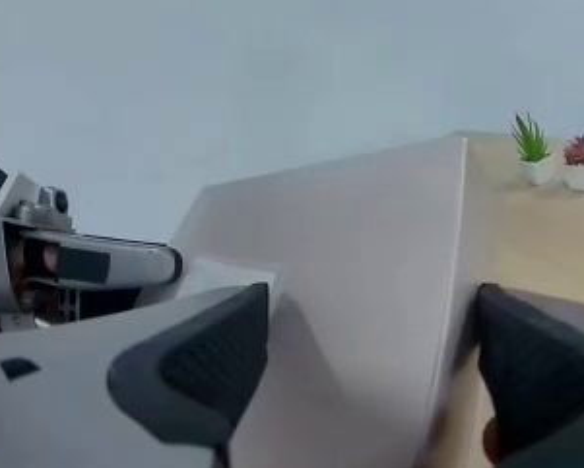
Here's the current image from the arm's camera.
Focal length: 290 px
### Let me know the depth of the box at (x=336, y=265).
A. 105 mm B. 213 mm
A

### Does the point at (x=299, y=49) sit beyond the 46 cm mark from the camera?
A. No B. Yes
B

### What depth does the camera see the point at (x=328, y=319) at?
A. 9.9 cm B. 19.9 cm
A

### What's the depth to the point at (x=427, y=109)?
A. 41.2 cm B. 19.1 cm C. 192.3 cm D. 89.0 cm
D

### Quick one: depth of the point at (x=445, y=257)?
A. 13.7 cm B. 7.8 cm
B

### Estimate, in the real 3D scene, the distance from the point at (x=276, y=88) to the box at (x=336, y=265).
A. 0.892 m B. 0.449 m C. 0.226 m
A

